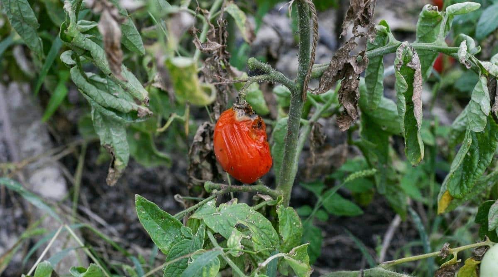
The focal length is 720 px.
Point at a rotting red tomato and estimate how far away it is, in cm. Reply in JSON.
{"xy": [242, 144], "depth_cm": 59.5}
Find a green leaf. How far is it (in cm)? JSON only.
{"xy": [409, 100], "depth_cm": 57.0}
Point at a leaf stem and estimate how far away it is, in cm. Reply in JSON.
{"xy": [435, 254], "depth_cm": 57.8}
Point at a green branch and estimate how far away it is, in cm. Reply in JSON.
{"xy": [240, 189], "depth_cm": 60.9}
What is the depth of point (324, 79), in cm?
57.2
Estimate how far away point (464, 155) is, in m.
0.574
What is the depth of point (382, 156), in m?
0.727
